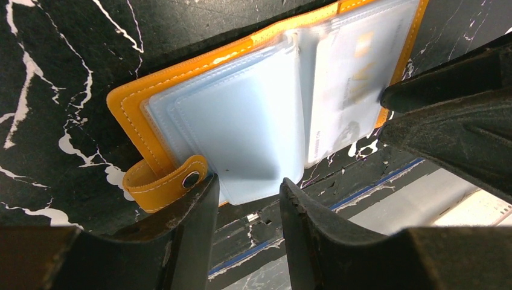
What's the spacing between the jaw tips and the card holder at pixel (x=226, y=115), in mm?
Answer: 49 mm.
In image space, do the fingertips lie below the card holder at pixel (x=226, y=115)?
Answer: Yes.
